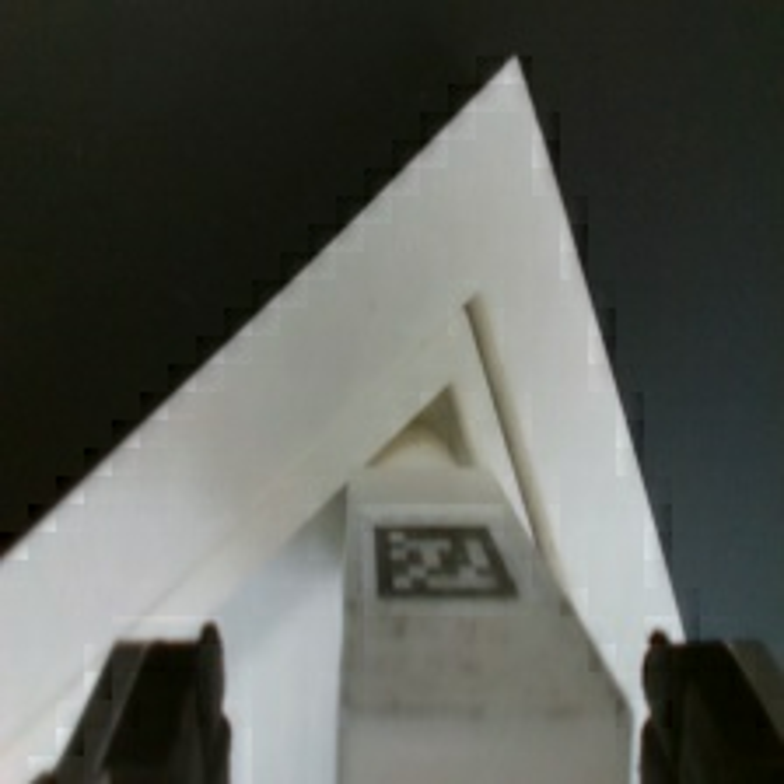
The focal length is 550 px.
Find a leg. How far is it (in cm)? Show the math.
Position in the image: (439, 579)
Edges: (344, 624), (579, 624)
Apparent size = 579 - 344 = 235 px
Actual size ≈ 2.9 cm
Distance = focal length · actual size / apparent size = 550 · 2.9 / 235 = 6.8 cm
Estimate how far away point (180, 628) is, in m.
0.113
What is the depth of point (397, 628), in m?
0.064
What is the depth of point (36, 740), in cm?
11.3
